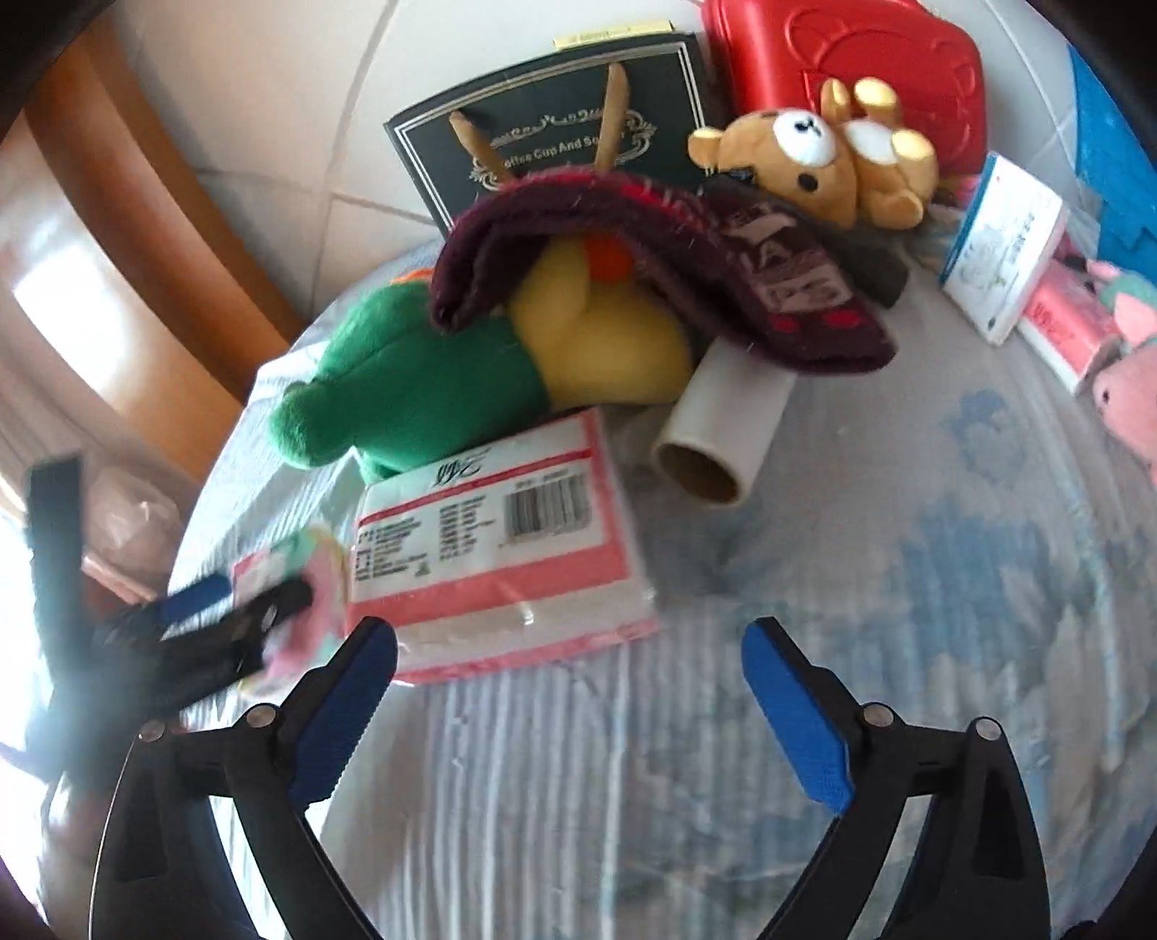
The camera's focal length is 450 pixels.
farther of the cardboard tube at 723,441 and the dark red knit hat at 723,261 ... the cardboard tube
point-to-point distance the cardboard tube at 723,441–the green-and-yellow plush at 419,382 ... 11.6 cm
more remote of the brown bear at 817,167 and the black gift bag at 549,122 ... the black gift bag
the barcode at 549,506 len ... 3.0 cm
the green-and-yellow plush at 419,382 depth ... 15.6 cm
